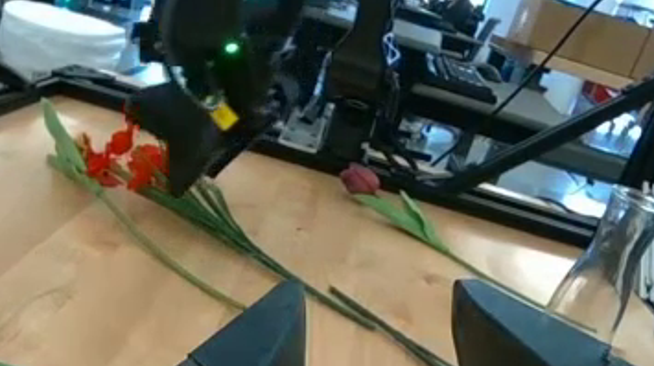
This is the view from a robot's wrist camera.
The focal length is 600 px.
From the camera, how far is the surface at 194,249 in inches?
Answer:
19.0 inches from the camera.
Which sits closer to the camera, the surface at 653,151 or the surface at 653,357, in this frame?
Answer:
It looks like the surface at 653,357 is nearer.
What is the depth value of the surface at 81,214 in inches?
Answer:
Its depth is about 19.0 inches.
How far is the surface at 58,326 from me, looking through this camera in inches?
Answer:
The camera is 13.8 inches from the surface at 58,326.
